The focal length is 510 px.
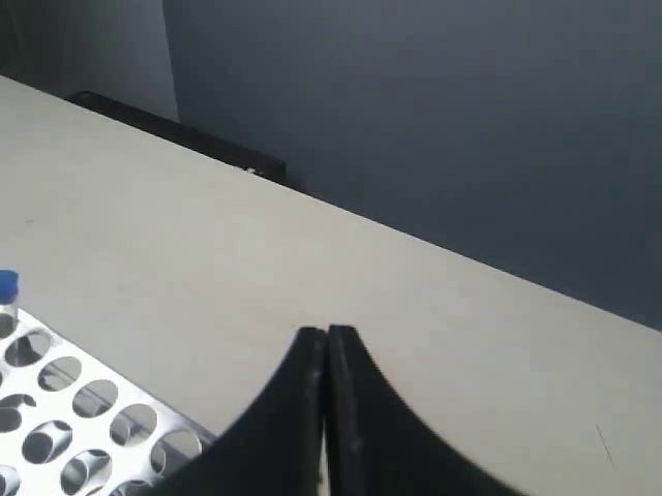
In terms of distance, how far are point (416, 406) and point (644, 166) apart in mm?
446

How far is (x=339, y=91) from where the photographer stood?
2.684ft

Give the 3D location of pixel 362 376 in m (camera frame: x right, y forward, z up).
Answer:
(0.006, 0.091, -0.027)

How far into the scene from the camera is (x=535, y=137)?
665mm

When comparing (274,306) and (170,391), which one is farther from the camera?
(274,306)

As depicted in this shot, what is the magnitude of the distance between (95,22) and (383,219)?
0.79 meters

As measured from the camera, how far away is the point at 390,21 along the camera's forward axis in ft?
2.31

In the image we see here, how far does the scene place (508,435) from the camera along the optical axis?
33.7 cm

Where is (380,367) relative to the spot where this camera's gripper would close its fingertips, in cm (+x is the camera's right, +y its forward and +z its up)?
(3.8, 25.6, -7.2)

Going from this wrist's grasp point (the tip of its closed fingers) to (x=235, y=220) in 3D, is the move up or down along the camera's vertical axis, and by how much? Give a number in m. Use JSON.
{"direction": "up", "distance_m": 0.038}

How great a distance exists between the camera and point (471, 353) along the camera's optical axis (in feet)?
1.28

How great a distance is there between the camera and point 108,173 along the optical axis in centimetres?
57.1

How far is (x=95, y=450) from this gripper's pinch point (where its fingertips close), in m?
0.16

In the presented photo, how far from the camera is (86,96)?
119.9 cm

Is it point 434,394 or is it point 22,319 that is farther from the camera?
point 434,394

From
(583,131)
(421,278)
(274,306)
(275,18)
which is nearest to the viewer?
(274,306)

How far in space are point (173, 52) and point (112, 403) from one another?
0.90 metres

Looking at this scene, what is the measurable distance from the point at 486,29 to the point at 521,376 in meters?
0.44

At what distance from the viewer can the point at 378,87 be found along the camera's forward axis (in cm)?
76.9

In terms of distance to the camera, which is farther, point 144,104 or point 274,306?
point 144,104

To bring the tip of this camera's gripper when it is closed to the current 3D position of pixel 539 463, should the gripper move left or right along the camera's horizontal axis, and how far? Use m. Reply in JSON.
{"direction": "right", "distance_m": 0.132}

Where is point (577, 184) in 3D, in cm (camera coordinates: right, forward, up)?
(32.0, 66.2, 5.4)

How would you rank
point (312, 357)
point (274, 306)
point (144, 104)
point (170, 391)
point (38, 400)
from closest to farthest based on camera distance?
point (312, 357)
point (38, 400)
point (170, 391)
point (274, 306)
point (144, 104)

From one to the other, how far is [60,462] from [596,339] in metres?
0.38

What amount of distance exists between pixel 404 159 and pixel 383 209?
4.47 inches

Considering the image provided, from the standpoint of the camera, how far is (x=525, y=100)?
64.8 centimetres

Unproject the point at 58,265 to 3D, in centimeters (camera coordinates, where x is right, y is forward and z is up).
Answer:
(-23.5, 44.6, -3.4)
